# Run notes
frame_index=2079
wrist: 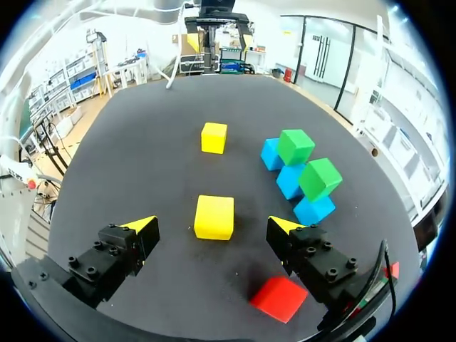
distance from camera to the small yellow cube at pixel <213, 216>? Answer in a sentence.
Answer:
The camera is separated from the small yellow cube at pixel <213, 216> by 4.4 inches.
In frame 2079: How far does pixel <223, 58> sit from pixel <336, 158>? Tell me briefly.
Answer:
Between pixel <336, 158> and pixel <223, 58>, the distance is 158.8 inches.
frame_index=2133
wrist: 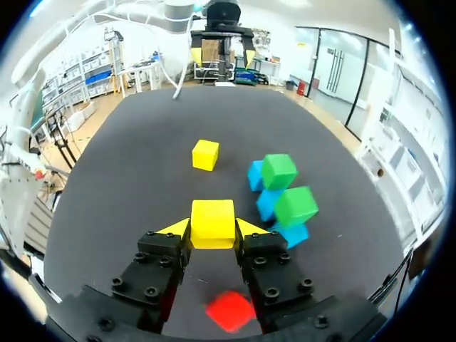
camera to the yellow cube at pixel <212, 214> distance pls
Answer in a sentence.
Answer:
Relative to the camera, the yellow cube at pixel <212, 214> sits at a depth of 3.8 inches.
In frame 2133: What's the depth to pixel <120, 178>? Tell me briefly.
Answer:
Pixel <120, 178> is at a depth of 7.8 inches.
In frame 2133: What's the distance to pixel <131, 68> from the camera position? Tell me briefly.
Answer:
The depth at pixel <131, 68> is 62.0 inches.
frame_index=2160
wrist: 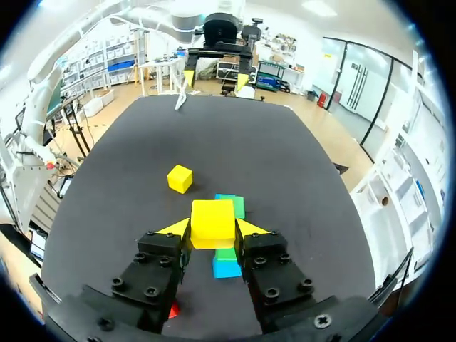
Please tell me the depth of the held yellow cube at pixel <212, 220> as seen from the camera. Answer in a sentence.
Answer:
Seen from the camera, the held yellow cube at pixel <212, 220> lies at a depth of 3.7 inches.
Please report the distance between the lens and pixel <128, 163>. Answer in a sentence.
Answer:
Judging by eye, pixel <128, 163> is 11.0 inches from the camera.
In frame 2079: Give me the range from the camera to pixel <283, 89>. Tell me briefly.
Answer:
The image puts pixel <283, 89> at a depth of 18.2 inches.
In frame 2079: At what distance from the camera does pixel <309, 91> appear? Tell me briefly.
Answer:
Measured from the camera, pixel <309, 91> is 126.1 inches away.
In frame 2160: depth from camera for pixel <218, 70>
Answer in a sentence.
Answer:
The estimated depth of pixel <218, 70> from the camera is 118.9 inches.
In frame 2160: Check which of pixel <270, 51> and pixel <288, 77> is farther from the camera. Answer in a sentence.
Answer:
Depth comparison of pixel <270, 51> and pixel <288, 77>: the farther is pixel <288, 77>.
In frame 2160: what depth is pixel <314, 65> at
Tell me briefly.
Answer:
Looking through the camera, pixel <314, 65> is about 119.7 inches away.
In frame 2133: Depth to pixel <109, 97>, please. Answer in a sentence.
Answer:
The distance between the camera and pixel <109, 97> comes out to 111.9 inches.
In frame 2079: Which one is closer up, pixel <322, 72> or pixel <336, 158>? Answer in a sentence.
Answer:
Of the two, pixel <322, 72> and pixel <336, 158>, the one nearest the camera is pixel <336, 158>.
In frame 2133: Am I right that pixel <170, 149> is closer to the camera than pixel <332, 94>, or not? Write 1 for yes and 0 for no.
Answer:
1
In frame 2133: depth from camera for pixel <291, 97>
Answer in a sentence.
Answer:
The estimated depth of pixel <291, 97> from the camera is 123.6 inches.
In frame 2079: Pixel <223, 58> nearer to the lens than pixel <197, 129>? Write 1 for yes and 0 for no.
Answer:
0
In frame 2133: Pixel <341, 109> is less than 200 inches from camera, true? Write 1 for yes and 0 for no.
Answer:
1
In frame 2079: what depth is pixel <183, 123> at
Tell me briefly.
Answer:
The image puts pixel <183, 123> at a depth of 10.1 inches.
